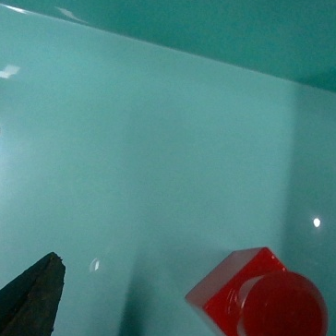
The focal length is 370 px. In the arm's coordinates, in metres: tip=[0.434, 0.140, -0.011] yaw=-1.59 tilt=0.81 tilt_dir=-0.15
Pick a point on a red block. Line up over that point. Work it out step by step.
Red block: at (264, 313)
Where the gripper would land: (184, 270)
Error right in the image ≈ 0.015 m
Error up in the image ≈ -0.014 m
Image right, in the arm's axes = (cos(yaw), sin(yaw)) = (cos(-1.59), sin(-1.59)) = (-0.019, -1.000)
Image up, in the arm's axes = (-sin(yaw), cos(yaw)) = (1.000, -0.019)
Move = error right * image right + error up * image up = 0.015 * (-0.019, -1.000) + (-0.014) * (1.000, -0.019) = (-0.014, -0.015) m
Goal = tip + move = (0.434, 0.140) + (-0.014, -0.015) = (0.420, 0.125) m
Distance to move = sqrt((-0.014)^2 + (-0.015)^2) = 0.021 m
Lined up to begin with (within 0.02 m)? 0.021 >= 0.02, so no
